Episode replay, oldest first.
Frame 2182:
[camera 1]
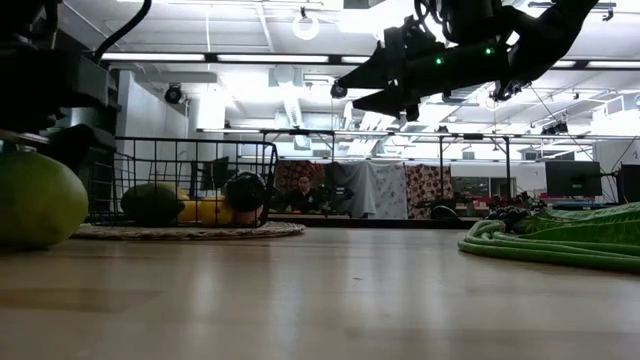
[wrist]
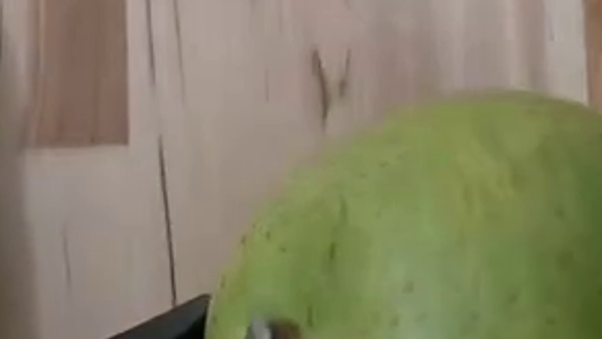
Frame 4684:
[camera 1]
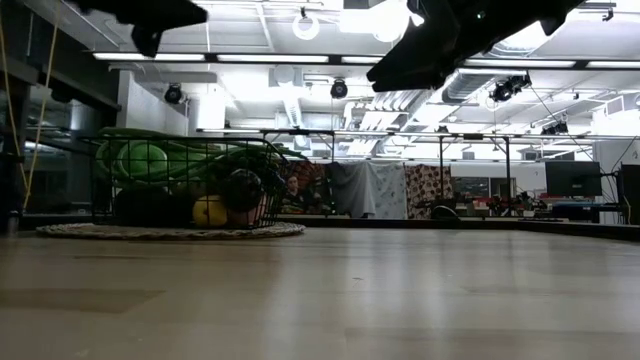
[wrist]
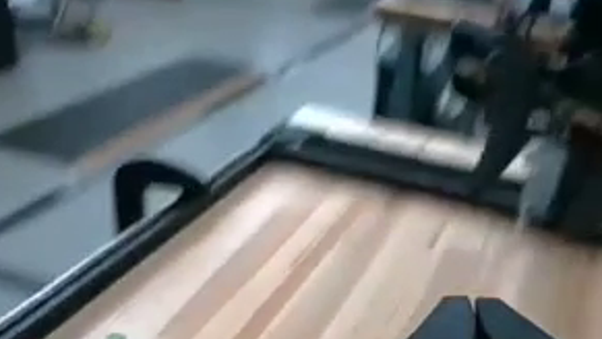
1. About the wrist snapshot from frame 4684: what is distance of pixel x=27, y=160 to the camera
about 2.770 meters
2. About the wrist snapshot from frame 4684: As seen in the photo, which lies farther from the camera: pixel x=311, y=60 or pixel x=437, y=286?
pixel x=311, y=60
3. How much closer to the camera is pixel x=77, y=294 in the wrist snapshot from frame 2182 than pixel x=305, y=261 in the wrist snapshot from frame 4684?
0.482 meters
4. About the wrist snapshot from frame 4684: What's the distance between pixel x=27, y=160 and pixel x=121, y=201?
about 2.227 meters
